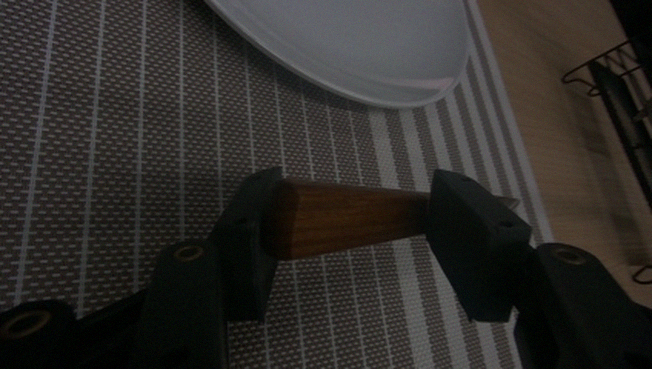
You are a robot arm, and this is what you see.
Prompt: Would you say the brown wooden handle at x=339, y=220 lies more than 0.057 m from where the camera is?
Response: Yes

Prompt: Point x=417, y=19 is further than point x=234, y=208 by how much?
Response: ~0.141 m

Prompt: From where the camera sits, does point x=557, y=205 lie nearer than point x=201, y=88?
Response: No

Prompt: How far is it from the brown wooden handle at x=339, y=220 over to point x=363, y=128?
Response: ~0.092 m

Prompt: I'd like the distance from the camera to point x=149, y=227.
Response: ~0.102 m

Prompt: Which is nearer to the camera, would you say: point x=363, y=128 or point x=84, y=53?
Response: Point x=84, y=53

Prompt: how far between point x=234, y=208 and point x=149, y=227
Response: ~0.043 m

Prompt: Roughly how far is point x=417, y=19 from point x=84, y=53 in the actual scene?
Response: ~0.188 m

